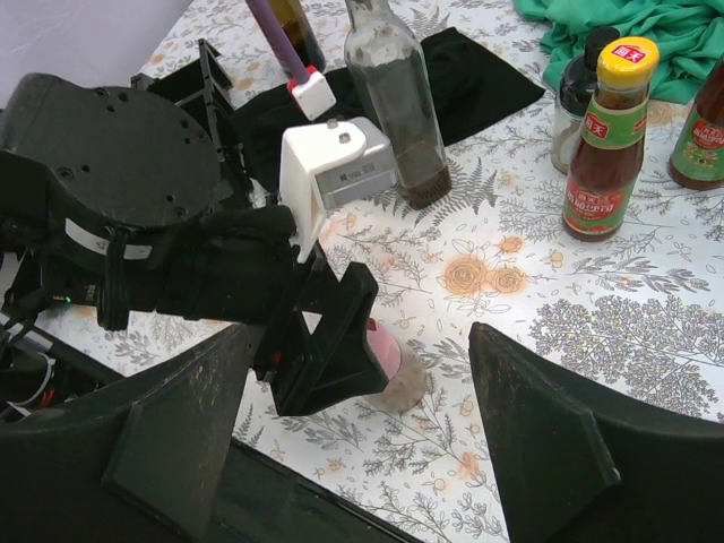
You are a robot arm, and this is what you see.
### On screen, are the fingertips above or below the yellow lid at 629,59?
The fingertips appear below the yellow lid at 629,59 in the 2D image.

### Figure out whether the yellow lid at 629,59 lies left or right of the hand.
The yellow lid at 629,59 is positioned to the gripper's right.

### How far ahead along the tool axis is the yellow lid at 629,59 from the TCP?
Along the tool axis, the yellow lid at 629,59 sits beyond the tool tip by 19.3 cm.

